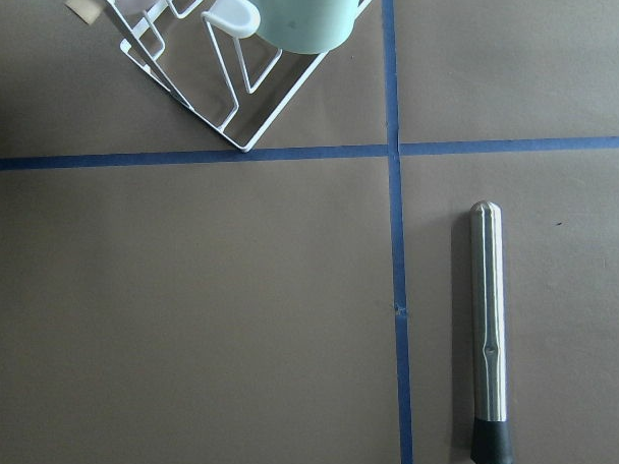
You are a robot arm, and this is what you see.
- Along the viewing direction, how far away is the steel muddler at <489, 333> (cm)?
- I'd estimate 37.8 cm.
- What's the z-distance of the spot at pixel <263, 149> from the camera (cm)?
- Somewhere near 39.3 cm.
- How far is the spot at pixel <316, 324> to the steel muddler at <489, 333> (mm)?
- Around 139 mm.
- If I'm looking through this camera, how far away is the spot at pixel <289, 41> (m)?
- Depth: 0.294 m.
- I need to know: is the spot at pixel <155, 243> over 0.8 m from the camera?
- no
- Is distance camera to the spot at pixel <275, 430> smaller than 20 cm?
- no
